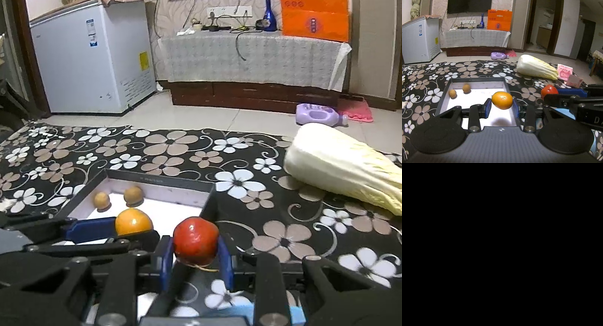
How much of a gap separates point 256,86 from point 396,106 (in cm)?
116.5

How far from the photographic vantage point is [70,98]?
199.7 centimetres

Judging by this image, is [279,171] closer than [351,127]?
Yes

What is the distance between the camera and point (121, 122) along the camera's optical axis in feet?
6.085

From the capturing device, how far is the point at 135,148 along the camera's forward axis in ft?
1.729

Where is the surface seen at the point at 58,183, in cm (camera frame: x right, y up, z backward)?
(-25.3, -3.5, -44.6)

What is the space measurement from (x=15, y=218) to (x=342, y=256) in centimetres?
32.4

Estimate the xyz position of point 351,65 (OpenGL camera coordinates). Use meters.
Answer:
(1.098, 0.719, -1.719)

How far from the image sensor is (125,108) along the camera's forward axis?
1.949 metres

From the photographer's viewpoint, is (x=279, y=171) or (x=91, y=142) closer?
(x=279, y=171)

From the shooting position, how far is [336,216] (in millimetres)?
323

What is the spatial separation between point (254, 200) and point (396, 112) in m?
2.025

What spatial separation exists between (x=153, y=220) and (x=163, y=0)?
2149mm

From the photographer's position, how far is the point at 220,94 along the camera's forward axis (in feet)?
5.998

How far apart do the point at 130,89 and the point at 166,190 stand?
1786 mm

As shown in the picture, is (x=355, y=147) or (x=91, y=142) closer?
(x=355, y=147)

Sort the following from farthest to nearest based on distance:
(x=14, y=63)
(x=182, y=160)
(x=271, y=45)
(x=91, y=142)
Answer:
(x=14, y=63) → (x=271, y=45) → (x=91, y=142) → (x=182, y=160)

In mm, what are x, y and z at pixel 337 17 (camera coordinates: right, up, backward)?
(775, 831, -1276)

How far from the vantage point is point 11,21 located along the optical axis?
67.68 inches

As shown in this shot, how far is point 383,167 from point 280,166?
0.557 feet

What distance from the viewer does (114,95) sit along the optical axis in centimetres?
184.9

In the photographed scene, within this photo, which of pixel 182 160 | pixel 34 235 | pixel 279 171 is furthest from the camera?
pixel 182 160

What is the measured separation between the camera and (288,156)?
36.6cm
